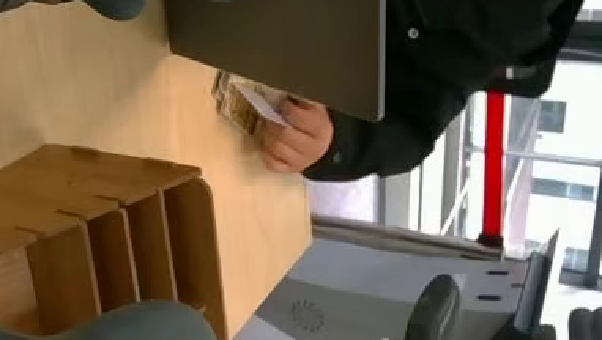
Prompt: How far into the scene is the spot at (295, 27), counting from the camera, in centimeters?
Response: 42.4cm

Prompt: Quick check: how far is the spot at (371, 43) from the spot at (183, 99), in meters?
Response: 0.234m

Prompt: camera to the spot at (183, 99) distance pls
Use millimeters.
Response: 571mm

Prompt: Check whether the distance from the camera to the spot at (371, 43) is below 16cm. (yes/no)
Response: No

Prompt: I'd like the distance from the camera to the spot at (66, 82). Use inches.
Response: 17.5in

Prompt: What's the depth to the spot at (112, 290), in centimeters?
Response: 38.9cm

